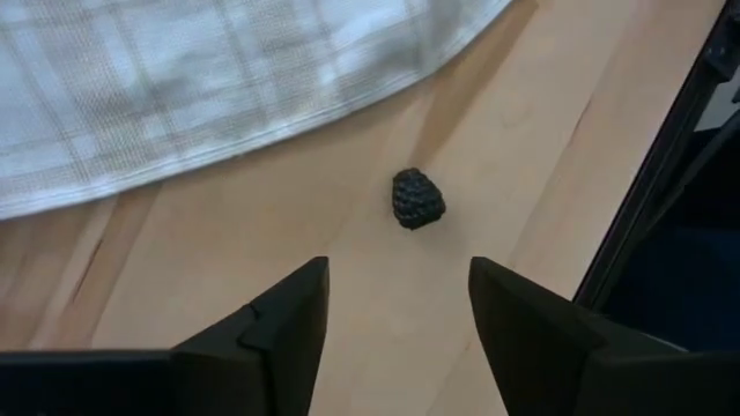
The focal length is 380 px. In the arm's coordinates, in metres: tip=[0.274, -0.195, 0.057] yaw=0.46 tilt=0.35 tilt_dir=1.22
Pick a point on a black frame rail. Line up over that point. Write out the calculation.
Black frame rail: pixel (659, 198)
Going straight down, the gripper lands at: (355, 236)
Error right in the picture ≈ 0.180 m
Error up in the picture ≈ 0.015 m
Picture right, in the arm's axes = (cos(yaw), sin(yaw)) = (cos(0.46), sin(0.46)) = (0.896, 0.444)
Picture up, in the arm's axes = (-sin(yaw), cos(yaw)) = (-0.444, 0.896)
Move = error right · picture right + error up · picture up = 0.180 · (0.896, 0.444) + 0.015 · (-0.444, 0.896) = (0.155, 0.093) m
Target = tip + move = (0.274, -0.195) + (0.155, 0.093) = (0.429, -0.102) m
Distance to move = √(0.155² + 0.093²) = 0.181 m
Lined up before moving (within 0.02 m)? 0.181 ≥ 0.02, so no
